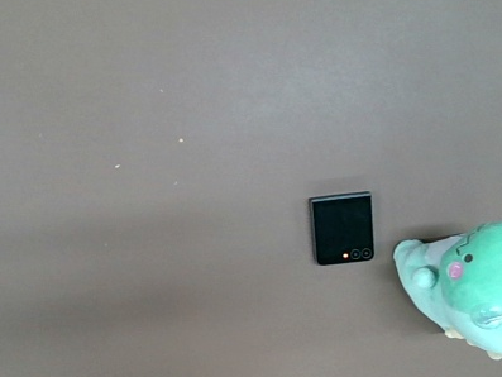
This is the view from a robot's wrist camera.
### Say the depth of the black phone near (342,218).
The depth is 58.3 centimeters.

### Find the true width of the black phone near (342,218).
Close to 7.1 centimeters.

